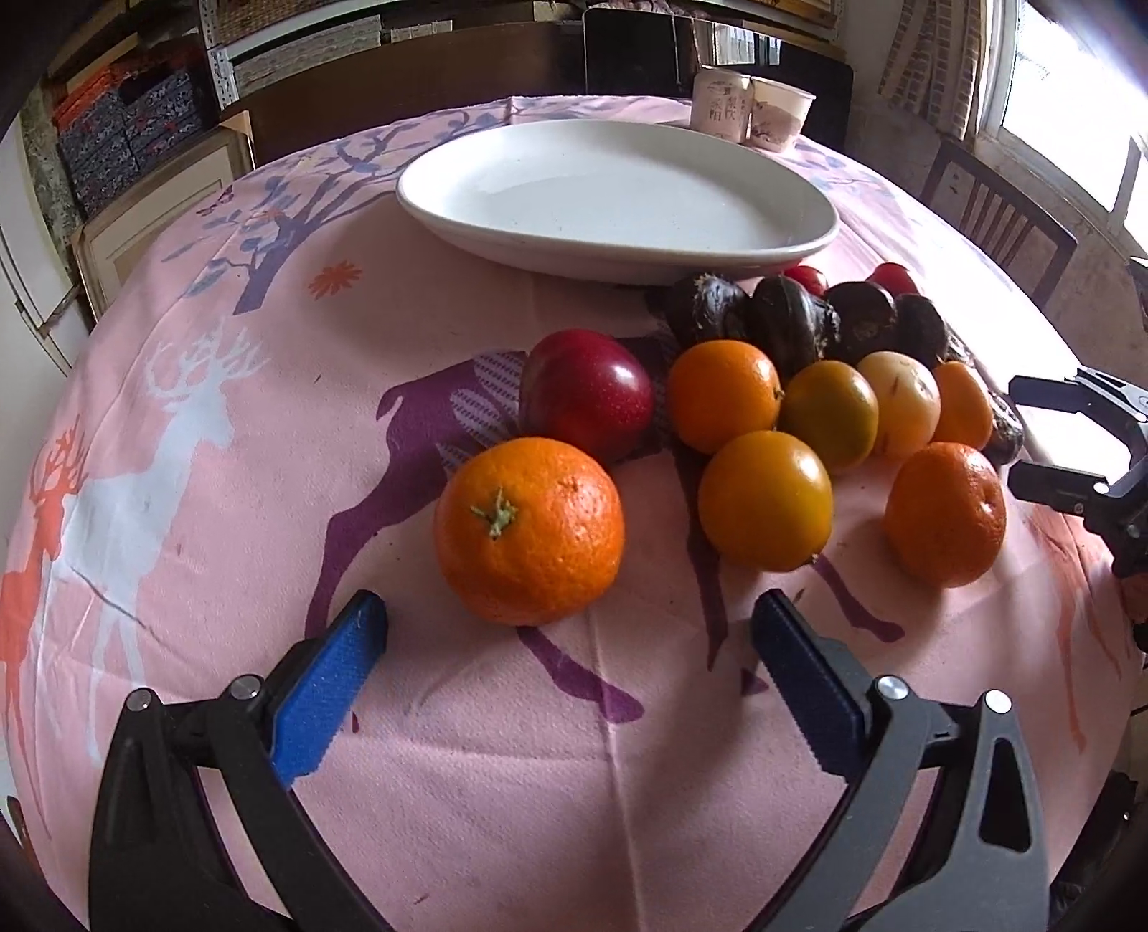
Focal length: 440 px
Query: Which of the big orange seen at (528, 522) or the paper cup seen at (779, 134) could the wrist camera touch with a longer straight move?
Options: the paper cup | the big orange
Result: the paper cup
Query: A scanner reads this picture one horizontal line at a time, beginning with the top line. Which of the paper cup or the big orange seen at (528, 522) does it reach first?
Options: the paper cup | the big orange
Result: the paper cup
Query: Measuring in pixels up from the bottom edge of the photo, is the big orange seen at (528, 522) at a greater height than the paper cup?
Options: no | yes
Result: no
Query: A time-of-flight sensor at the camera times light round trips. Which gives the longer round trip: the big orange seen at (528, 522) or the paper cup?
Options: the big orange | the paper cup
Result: the paper cup
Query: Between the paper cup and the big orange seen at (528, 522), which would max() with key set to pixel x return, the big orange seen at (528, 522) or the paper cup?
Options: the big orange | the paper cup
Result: the paper cup
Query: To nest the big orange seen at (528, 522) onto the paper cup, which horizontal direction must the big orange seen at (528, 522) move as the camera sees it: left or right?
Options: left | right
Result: right
